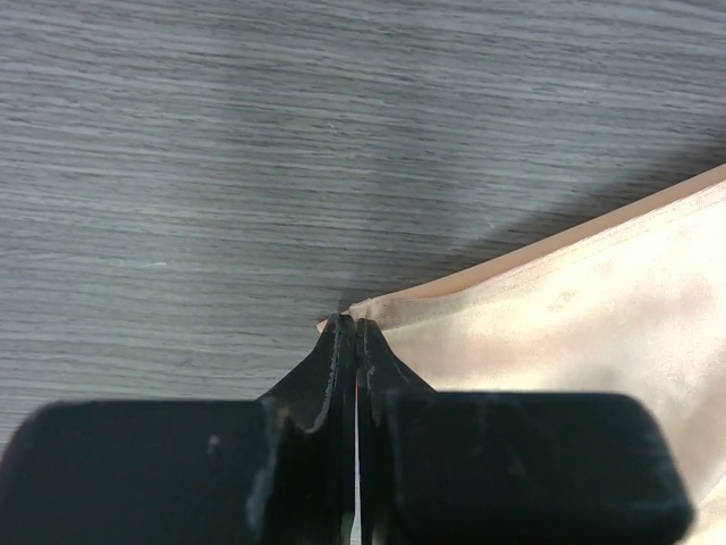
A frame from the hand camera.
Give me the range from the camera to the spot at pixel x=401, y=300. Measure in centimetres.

15.2 centimetres

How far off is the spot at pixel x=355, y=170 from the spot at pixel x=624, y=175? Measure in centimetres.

8.6 centimetres

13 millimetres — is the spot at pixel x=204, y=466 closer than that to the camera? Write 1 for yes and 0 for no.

0

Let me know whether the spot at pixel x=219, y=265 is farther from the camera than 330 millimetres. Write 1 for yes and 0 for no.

0

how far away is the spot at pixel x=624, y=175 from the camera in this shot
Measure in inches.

5.6 inches

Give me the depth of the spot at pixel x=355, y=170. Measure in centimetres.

13.7 centimetres

